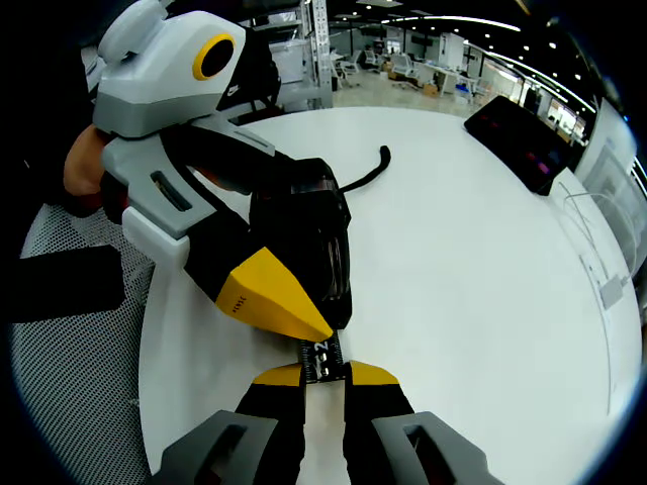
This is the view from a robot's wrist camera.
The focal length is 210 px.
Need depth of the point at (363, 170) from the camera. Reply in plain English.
I'd estimate 244 mm.

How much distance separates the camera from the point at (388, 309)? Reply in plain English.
I'd estimate 143 mm.

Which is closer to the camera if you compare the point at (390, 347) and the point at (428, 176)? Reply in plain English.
Closer: the point at (390, 347)

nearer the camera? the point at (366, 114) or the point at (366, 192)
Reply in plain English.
The point at (366, 192) is closer to the camera.

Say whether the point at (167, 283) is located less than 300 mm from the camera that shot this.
Yes

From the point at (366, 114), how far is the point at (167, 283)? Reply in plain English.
Somewhere around 433 mm.

